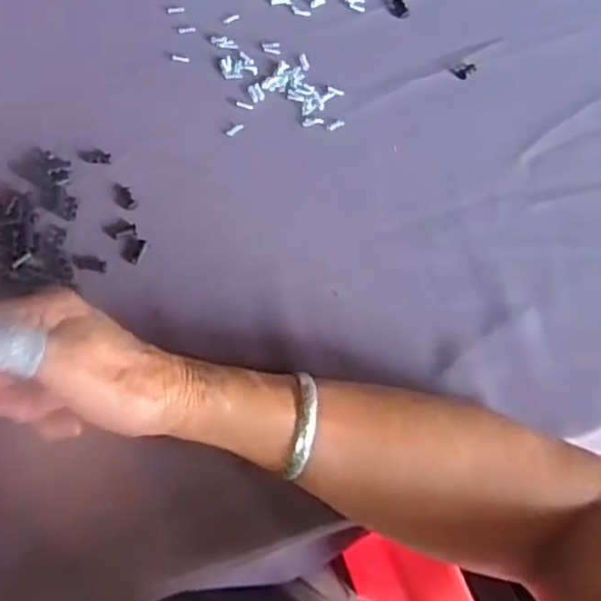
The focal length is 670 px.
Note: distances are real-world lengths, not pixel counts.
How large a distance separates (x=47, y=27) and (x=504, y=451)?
425 mm

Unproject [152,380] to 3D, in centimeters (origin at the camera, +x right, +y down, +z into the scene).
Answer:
(-7.6, 3.9, 34.3)

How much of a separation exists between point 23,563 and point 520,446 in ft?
0.89

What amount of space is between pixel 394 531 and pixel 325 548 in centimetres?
9.8

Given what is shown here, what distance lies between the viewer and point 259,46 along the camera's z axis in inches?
20.40

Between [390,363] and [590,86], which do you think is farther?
[590,86]

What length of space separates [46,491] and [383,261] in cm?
26.0

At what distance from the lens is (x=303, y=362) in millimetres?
436

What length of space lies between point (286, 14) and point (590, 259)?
0.29m

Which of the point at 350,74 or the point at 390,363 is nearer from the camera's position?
the point at 390,363

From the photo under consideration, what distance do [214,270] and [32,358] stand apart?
16.0 centimetres

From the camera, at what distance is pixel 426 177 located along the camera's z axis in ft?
1.69

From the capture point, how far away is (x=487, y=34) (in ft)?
1.89

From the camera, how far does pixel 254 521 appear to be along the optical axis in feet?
1.36

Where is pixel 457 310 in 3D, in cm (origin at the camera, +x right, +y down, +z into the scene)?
(9.7, 0.2, 47.8)

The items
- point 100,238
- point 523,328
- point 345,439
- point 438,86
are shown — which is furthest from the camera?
point 438,86

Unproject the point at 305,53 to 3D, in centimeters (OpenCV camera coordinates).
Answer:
(0.6, -20.1, 52.7)

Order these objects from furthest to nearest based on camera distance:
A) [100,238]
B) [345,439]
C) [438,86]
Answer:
[438,86] > [100,238] > [345,439]

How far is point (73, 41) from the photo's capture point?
484mm

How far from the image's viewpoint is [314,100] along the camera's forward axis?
20.13 inches

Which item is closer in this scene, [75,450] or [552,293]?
[75,450]

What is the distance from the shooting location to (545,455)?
0.39m

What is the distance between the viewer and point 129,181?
44.9 centimetres
